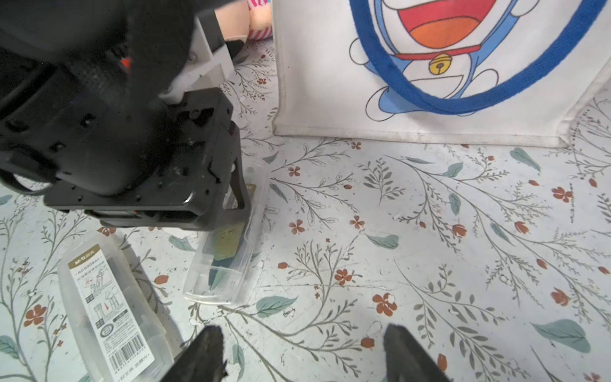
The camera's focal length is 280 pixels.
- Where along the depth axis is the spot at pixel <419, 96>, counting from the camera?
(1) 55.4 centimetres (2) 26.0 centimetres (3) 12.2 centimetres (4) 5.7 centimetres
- 2
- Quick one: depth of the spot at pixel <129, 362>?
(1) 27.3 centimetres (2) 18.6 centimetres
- 2
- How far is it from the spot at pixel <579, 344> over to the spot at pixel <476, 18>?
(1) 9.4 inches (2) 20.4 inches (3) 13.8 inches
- 1
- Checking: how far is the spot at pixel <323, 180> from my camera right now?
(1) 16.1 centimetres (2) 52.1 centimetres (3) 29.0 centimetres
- 3
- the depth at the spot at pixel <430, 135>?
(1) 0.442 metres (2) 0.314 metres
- 2
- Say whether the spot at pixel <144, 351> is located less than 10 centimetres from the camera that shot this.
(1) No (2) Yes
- 1
